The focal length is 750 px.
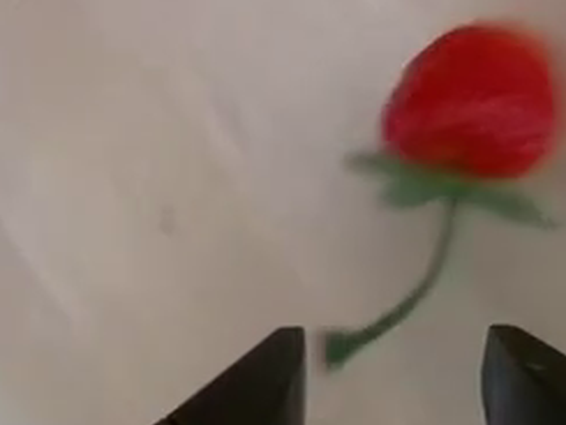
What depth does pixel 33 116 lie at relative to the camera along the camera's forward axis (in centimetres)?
14.7

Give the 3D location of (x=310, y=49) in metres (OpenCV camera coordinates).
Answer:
(0.005, -0.026, 0.120)

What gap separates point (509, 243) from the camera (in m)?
0.111

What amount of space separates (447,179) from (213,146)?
0.041m

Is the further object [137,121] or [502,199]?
[137,121]

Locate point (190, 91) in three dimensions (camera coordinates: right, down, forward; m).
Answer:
(-0.016, -0.021, 0.131)

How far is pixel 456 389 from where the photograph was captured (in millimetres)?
118

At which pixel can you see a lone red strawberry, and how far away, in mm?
(472, 102), 101 mm

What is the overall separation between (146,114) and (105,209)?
2.1 cm

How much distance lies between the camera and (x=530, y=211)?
109 mm

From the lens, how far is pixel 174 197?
0.446 ft

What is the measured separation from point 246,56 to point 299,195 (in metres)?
0.024

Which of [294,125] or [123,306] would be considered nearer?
[294,125]

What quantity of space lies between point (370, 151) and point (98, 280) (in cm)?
6.2

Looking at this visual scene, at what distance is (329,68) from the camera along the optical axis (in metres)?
0.119

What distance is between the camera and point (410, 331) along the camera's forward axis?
0.120 meters

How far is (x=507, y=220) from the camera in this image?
0.110 m
